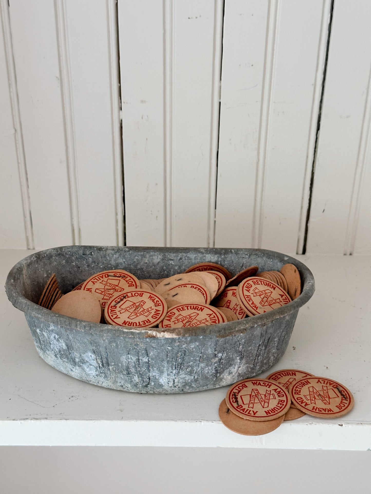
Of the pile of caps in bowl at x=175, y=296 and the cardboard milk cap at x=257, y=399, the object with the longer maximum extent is the pile of caps in bowl.
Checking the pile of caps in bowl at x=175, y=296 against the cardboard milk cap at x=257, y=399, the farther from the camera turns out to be the pile of caps in bowl.
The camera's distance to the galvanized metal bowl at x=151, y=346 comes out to 16 in.
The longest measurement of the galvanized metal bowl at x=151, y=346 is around 7 in.
